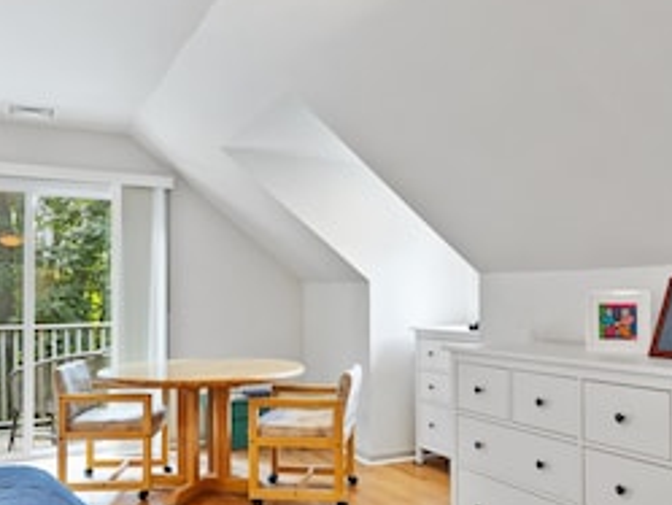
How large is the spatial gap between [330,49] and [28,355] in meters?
3.26

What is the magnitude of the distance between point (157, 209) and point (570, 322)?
3.20 m

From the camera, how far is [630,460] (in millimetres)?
2060

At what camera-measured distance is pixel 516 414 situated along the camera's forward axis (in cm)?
253

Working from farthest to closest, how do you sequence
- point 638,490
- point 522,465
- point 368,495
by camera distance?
1. point 368,495
2. point 522,465
3. point 638,490

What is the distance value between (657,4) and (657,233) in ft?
3.18

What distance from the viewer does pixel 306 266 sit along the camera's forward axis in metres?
5.23

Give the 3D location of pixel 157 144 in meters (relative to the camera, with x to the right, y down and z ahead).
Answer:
(-1.23, -0.74, 4.90)

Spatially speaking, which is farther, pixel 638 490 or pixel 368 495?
pixel 368 495

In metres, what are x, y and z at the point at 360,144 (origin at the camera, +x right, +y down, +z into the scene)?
(0.12, -0.49, 3.23)

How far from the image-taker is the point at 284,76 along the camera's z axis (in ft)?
10.2

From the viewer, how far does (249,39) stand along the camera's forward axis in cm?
299

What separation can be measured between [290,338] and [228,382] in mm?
1962

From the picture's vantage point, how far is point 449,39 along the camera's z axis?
2291 mm

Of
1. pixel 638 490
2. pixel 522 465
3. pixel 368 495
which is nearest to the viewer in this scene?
pixel 638 490

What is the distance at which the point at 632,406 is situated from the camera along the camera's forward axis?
2063 mm

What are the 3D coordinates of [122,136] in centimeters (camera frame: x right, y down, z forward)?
(-152, -82, 507)

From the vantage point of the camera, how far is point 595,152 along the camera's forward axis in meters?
2.34

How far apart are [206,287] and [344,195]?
1468 millimetres

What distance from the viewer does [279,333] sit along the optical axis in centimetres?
555

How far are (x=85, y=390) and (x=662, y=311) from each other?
307cm

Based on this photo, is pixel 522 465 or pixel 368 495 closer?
pixel 522 465
